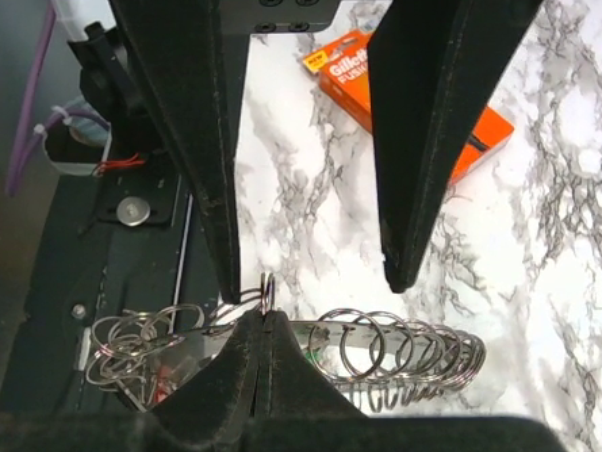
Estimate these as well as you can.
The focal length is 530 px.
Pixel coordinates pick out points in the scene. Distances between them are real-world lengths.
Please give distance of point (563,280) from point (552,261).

1.9 cm

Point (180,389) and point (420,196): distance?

7.4 cm

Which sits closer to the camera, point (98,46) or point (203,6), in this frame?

point (203,6)

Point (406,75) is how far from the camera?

13.3 cm

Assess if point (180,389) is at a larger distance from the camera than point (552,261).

nope

